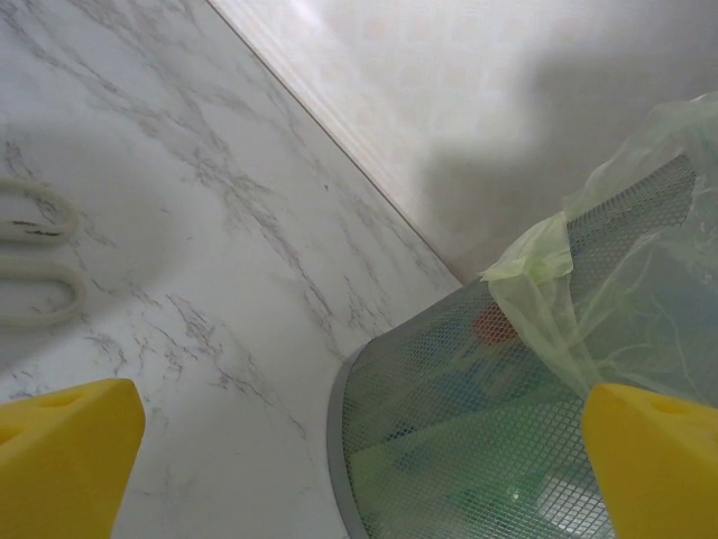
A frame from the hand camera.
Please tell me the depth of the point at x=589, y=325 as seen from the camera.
The depth is 19.6cm.
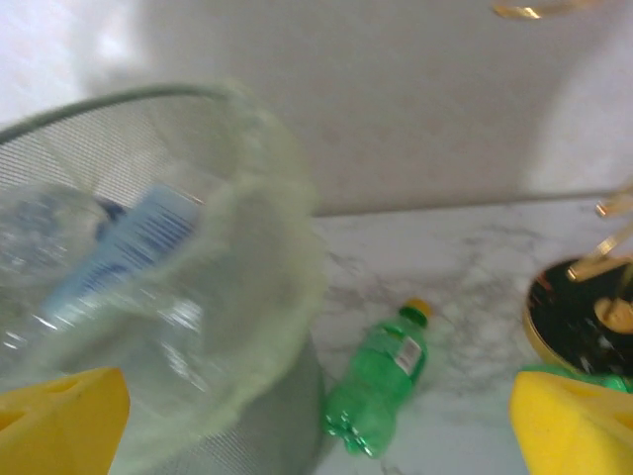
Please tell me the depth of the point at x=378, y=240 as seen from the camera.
The depth is 52.2cm.
